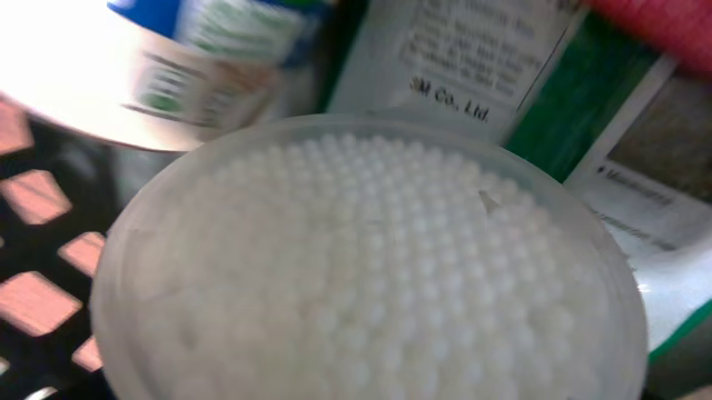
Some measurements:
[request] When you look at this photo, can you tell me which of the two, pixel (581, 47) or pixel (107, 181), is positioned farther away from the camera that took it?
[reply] pixel (107, 181)
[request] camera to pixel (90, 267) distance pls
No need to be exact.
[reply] ~127 millimetres
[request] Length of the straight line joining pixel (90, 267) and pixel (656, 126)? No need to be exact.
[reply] ~179 millimetres
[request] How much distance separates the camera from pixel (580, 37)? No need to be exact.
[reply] ~83 millimetres
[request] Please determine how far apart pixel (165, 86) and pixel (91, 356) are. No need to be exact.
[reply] ~102 millimetres
